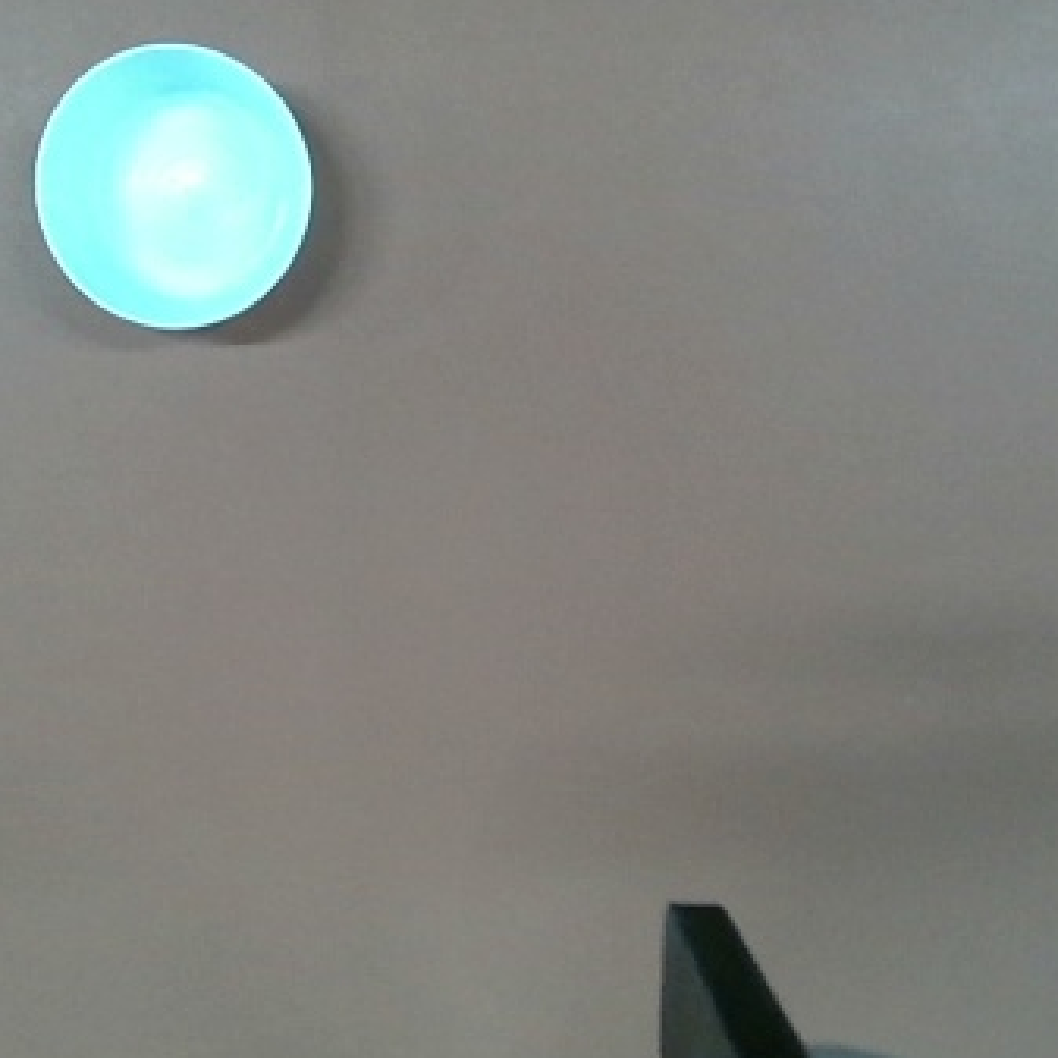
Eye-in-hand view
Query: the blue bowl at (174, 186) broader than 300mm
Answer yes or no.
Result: no
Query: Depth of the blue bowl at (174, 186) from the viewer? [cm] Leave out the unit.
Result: 55.4
